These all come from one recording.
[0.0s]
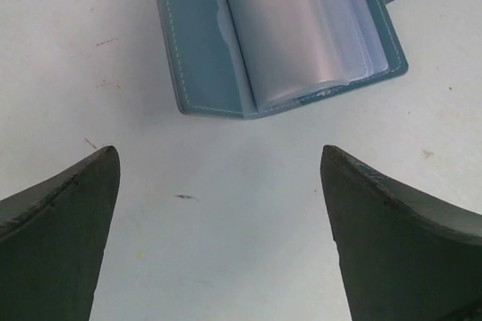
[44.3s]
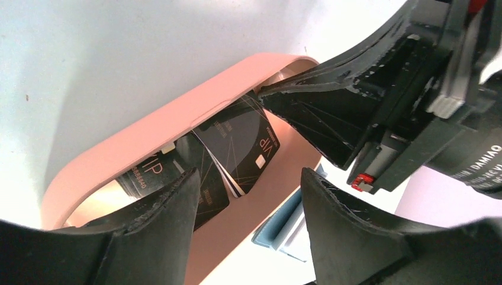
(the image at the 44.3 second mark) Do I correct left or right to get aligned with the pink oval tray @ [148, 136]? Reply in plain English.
Left for the pink oval tray @ [148, 136].
